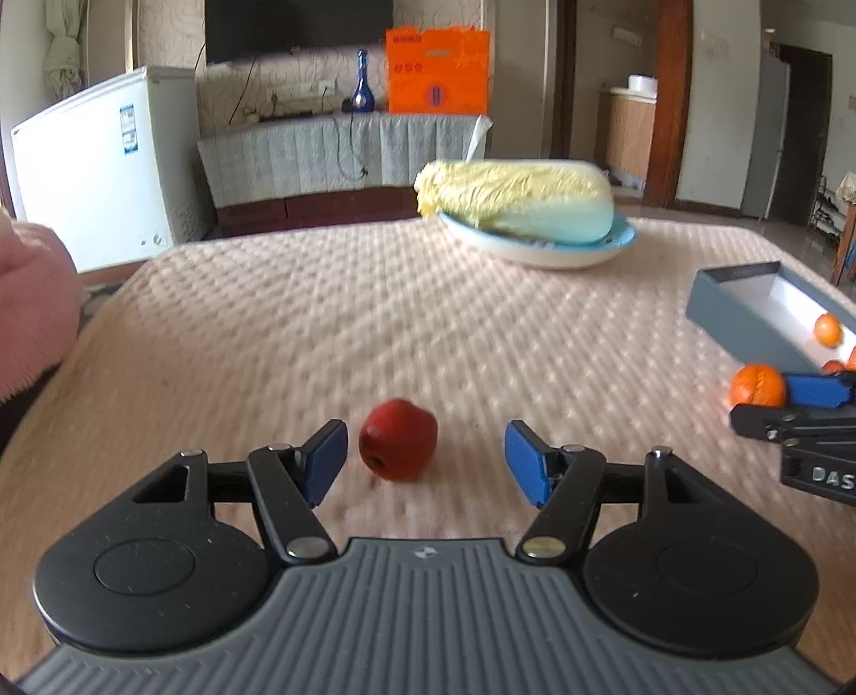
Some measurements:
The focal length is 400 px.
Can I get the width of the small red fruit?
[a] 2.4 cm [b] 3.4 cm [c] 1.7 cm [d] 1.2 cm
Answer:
[b]
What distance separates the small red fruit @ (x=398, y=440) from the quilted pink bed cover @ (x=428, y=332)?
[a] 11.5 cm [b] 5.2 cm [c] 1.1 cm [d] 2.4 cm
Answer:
[a]
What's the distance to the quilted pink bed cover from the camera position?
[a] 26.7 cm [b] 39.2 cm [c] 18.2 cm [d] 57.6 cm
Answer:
[a]
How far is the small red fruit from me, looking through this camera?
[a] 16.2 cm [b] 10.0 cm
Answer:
[a]
